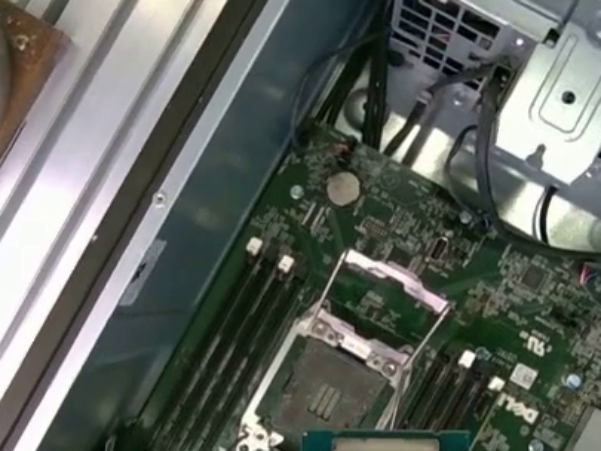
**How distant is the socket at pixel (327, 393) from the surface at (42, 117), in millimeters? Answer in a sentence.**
It's about 251 millimeters.

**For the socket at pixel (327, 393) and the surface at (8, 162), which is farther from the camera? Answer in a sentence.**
The surface at (8, 162) is further away.

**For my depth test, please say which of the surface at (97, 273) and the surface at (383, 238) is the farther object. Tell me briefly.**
The surface at (383, 238), by depth.

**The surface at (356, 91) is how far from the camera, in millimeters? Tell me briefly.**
Depth: 373 millimeters.

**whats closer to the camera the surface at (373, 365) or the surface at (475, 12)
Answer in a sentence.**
That would be the surface at (475, 12).

